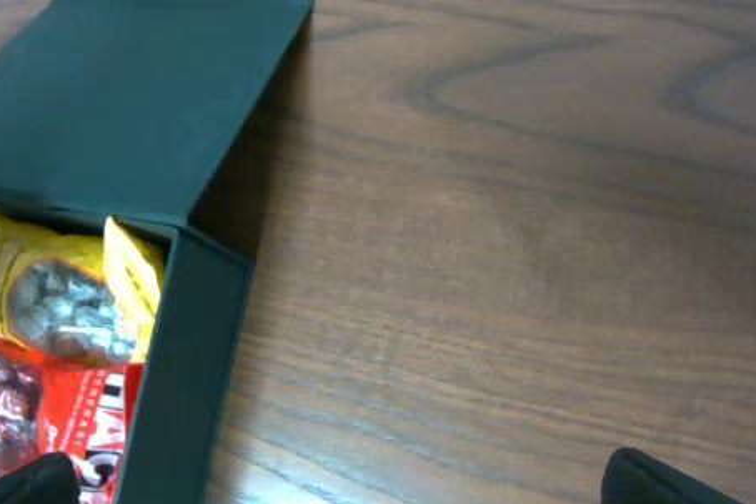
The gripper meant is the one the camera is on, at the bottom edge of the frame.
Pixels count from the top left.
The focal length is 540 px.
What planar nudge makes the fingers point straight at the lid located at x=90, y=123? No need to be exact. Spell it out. left thirteen centimetres and up four centimetres
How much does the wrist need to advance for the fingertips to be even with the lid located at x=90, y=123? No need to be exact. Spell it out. twenty-four centimetres
